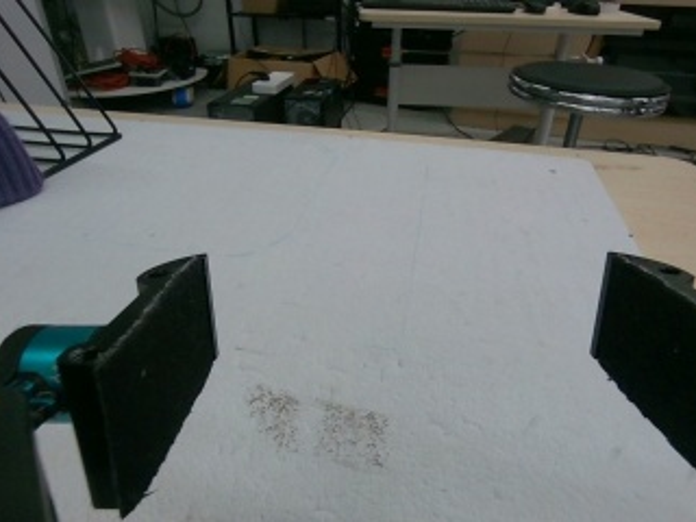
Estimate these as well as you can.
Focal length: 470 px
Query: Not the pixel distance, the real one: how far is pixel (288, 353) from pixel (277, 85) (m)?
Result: Approx. 1.621 metres.
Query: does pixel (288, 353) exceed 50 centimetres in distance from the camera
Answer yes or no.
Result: No.
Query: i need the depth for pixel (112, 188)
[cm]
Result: Approx. 32.0 centimetres.
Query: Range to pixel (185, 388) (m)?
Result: Approx. 0.089 metres.
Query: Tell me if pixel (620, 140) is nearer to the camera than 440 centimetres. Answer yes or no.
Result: Yes.
